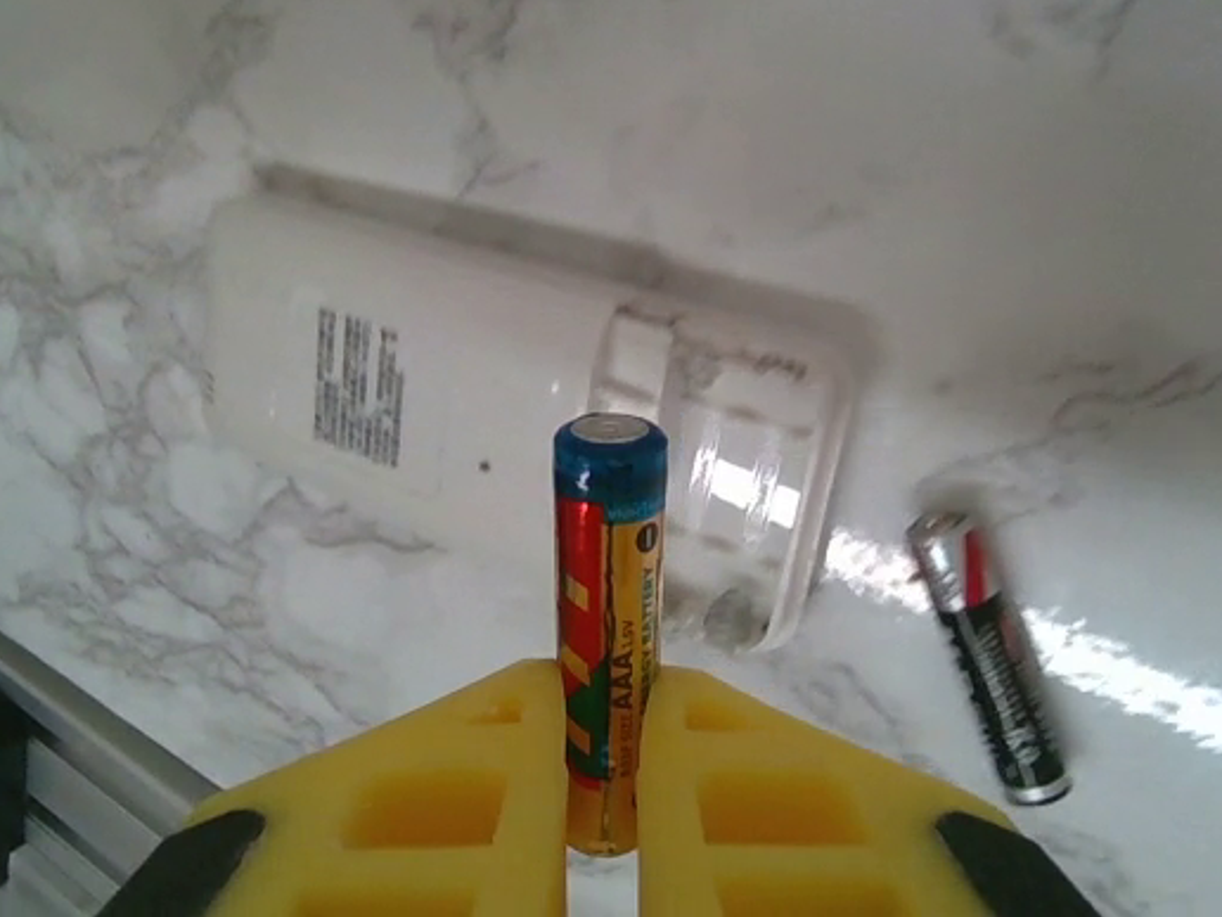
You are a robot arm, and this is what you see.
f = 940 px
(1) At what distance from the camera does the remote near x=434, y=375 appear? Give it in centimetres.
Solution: about 15.8 cm
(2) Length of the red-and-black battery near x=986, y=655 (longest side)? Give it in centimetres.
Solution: about 4.3 cm
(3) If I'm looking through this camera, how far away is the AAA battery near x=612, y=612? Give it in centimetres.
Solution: about 8.5 cm
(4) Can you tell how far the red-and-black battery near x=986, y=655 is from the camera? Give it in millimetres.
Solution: about 132 mm
